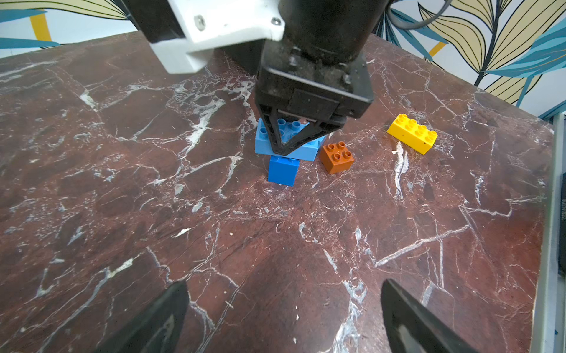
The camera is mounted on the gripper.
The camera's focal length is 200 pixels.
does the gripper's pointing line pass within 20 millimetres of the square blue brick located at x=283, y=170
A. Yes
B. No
A
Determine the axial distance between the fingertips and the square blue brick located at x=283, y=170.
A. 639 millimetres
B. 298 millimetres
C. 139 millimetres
C
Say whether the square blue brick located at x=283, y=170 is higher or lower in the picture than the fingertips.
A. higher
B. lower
A
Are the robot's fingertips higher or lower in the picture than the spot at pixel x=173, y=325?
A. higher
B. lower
A
